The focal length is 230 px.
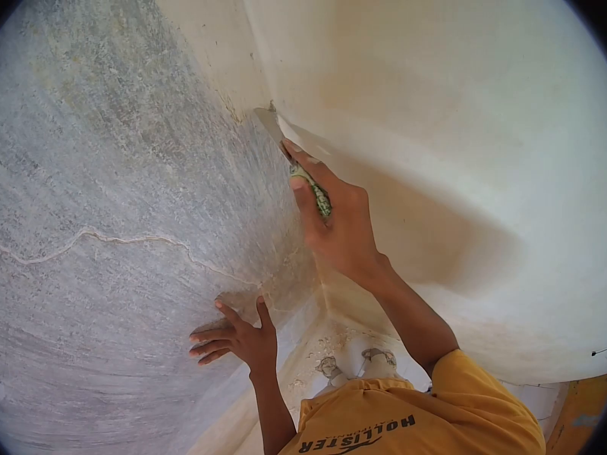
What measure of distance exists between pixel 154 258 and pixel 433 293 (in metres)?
0.522

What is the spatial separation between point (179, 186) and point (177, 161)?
24mm

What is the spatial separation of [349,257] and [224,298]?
20.8cm

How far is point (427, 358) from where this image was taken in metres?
0.296

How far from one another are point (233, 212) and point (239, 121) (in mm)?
111

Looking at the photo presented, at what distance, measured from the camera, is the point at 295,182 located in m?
0.242

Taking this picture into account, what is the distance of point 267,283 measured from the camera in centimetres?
45.1

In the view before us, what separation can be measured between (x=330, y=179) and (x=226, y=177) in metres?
0.113

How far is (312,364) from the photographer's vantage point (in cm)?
133.7

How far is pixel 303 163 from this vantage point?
0.236m

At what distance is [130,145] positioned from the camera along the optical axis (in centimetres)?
13.2

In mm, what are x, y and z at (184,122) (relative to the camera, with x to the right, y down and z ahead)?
(-102, -92, 168)

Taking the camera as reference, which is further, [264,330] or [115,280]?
[264,330]

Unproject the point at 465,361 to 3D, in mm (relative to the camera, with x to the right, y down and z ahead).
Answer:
(230, 183, 228)

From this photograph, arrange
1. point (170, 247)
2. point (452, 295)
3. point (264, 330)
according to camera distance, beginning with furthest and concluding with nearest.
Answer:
1. point (452, 295)
2. point (264, 330)
3. point (170, 247)

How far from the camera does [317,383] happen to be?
1.279 m

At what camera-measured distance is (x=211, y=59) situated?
15.5 cm

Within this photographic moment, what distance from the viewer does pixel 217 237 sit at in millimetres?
269

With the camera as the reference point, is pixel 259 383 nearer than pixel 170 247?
No

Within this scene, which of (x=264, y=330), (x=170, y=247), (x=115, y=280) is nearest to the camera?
(x=115, y=280)

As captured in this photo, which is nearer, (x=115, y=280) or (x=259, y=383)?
(x=115, y=280)

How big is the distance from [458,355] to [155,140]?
1.464 ft

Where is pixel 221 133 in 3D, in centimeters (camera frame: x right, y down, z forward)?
(-8.1, -9.5, 21.2)
